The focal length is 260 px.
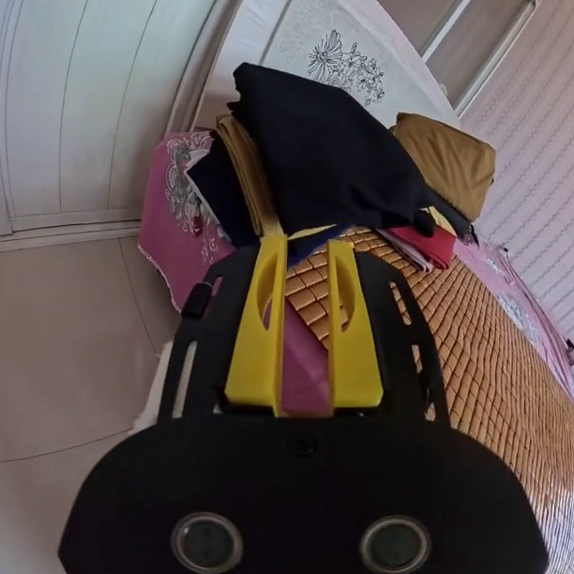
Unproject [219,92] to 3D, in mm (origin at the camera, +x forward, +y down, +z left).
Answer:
(580, -518, 201)

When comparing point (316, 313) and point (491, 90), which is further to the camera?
point (491, 90)

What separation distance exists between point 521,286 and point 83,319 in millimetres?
2587

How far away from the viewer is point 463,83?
1.507m

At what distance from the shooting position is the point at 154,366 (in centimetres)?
80.5

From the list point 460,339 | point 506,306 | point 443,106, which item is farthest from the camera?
point 443,106

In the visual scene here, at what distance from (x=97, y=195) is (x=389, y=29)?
1339 mm

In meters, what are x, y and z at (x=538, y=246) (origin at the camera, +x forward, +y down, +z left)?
(1.620, -0.243, -2.181)

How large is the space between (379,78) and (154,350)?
1.364 meters

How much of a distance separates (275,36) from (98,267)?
1004 mm

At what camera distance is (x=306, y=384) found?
0.408 metres

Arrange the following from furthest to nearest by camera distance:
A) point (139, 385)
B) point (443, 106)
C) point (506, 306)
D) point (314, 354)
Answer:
1. point (443, 106)
2. point (506, 306)
3. point (139, 385)
4. point (314, 354)

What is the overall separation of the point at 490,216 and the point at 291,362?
243.1 cm

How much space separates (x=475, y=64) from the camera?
4.427ft

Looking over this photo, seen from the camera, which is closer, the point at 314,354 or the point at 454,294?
the point at 314,354

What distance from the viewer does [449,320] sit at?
61.2 cm

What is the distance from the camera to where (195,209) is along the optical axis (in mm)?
525

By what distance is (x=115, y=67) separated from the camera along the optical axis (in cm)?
49.3

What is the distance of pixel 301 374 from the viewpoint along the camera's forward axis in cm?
41.1

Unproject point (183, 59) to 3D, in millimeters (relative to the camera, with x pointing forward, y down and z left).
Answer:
(578, -671, 344)

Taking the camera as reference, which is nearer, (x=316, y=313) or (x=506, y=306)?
(x=316, y=313)

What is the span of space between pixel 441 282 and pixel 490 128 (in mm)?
2069

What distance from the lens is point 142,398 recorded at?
2.398 ft
